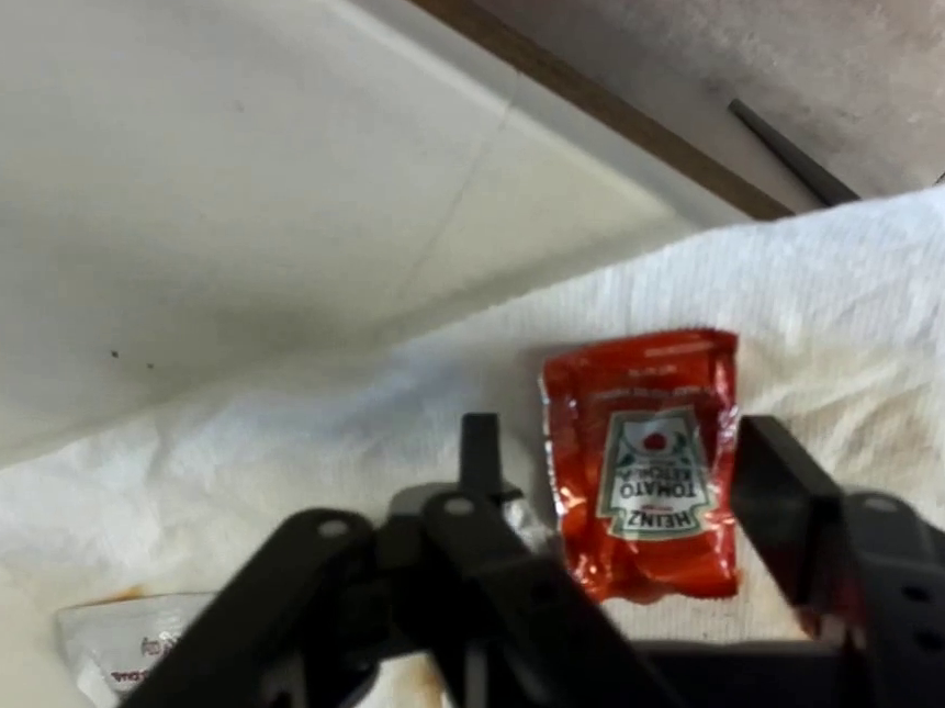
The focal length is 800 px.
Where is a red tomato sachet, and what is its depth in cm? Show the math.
Position in the image: (640, 392)
Edges: (550, 474), (733, 461)
Apparent span = sqrt((733 - 550)^2 + (474 - 461)^2) = 183 px
Actual span: about 3.8 cm
Distance = focal length * actual span / apparent span = 800 * 3.8 / 183 = 16.6 cm
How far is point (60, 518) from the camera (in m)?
0.197
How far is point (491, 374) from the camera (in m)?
0.169
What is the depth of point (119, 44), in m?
0.144
